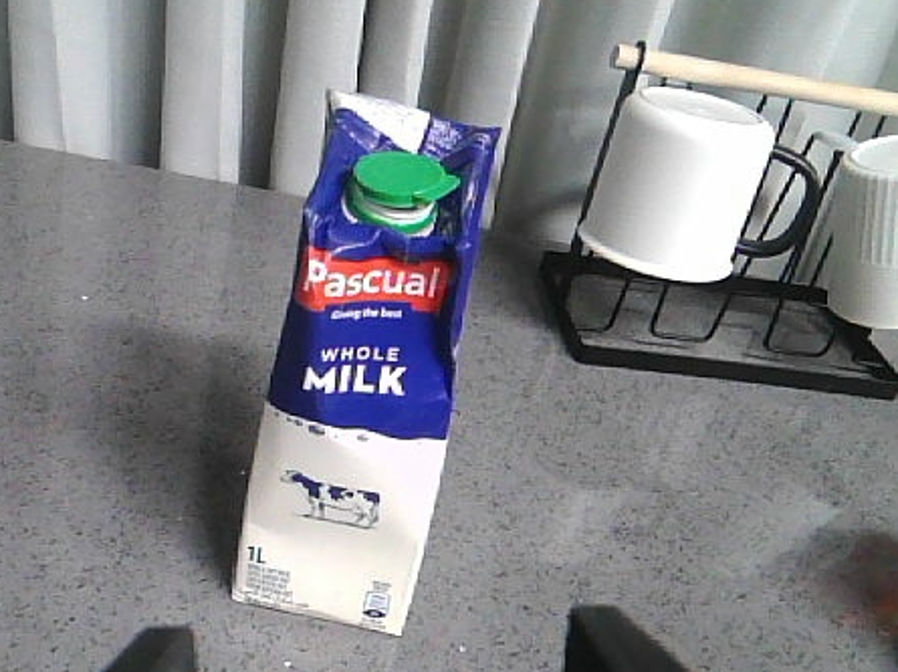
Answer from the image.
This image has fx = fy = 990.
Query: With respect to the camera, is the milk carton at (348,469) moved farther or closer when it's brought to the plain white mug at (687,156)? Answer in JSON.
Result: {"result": "farther"}
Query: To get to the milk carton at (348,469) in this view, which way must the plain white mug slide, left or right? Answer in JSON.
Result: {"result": "left"}
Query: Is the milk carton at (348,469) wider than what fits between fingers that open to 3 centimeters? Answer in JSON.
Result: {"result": true}
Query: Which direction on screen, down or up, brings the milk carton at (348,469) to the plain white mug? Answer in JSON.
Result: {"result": "up"}
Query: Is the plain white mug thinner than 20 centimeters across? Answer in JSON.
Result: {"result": true}
